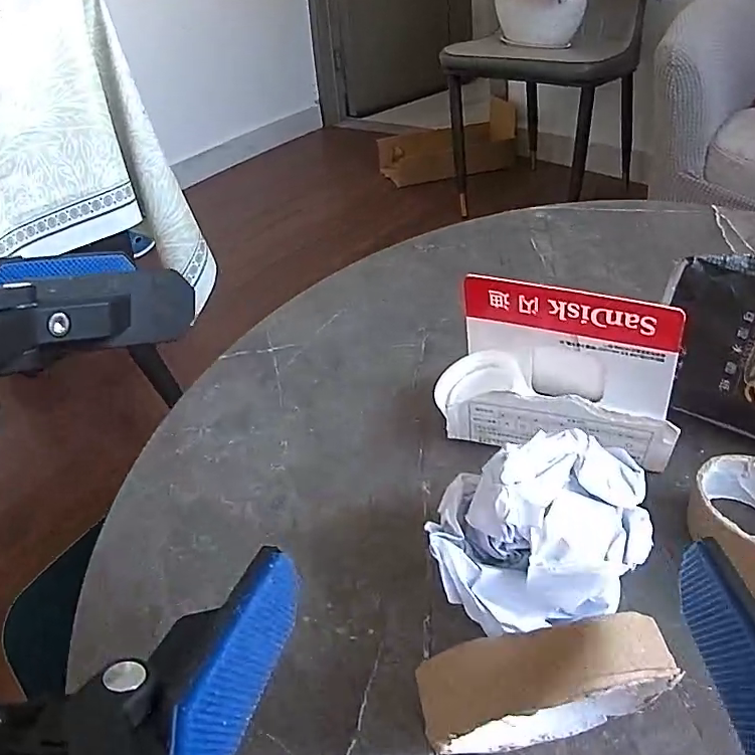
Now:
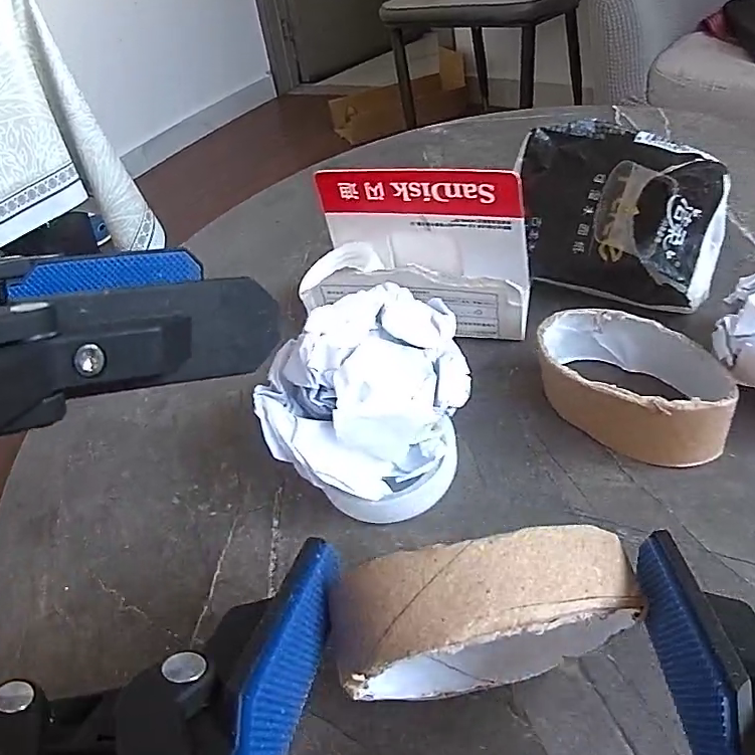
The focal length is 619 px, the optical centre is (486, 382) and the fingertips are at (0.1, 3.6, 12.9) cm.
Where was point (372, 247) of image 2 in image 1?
[514, 359]
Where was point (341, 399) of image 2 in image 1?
[535, 554]
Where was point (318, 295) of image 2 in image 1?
[466, 412]
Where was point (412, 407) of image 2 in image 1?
[605, 566]
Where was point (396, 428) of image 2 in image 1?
[584, 584]
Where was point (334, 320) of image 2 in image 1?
[527, 468]
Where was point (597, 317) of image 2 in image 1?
[748, 464]
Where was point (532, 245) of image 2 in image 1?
[675, 375]
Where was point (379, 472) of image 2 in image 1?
[546, 615]
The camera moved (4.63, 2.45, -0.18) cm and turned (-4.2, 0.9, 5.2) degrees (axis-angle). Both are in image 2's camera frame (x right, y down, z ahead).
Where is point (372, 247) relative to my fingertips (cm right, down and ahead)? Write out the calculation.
Same point in image 1: (514, 359)
Lens distortion: small
Corrected for the turn = (514, 359) rotated by (4.2, -0.9, -5.2) degrees = (500, 311)
Disparity in x = 500 - 372 = 128 px
Pixels from centre = 500 - 486 = 14 px
Depth = (focal length · move right - pixels from centre · move ahead) / disparity = (619 · 4.63 - 14 · (-0.18)) / 128 = (2865.97 - (-2.52)) / 128 = 2868.49 / 128 = 22.4 cm
Right of the camera = (x - centre x) · depth / focal length = (372 - 486) · 22.4 / 619 = -4.1 cm
Down from the camera = (y - centre y) · depth / focal length = (247 - 382) · 22.4 / 619 = -4.9 cm
From the fingertips = (right, down, depth) - fingertips = (-4.1, -4.9, 22.4) - (0.1, 3.6, 12.9) = (-4.2, -8.5, 9.5) cm
Between the fingers? no
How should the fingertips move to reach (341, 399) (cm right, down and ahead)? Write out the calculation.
Same point in image 1: (535, 554)
Lens distortion: small
Corrected for the turn = (535, 554) rotated by (4.2, -0.9, -5.2) degrees = (538, 501)
Disparity in x = 538 - 341 = 197 px
Pixels from centre = 538 - 486 = 52 px
Depth = (focal length · move right - pixels from centre · move ahead) / disparity = (619 · 4.63 - 52 · (-0.18)) / 197 = (2865.97 - (-9.36)) / 197 = 2875.33 / 197 = 14.6 cm
Right of the camera = (x - centre x) · depth / focal length = (341 - 486) · 14.6 / 619 = -3.4 cm
Down from the camera = (y - centre y) · depth / focal length = (399 - 382) · 14.6 / 619 = 0.4 cm
From the fingertips = (right, down, depth) - fingertips = (-3.4, 0.4, 14.6) - (0.1, 3.6, 12.9) = (-3.5, -3.2, 1.7) cm
Between the fingers? no
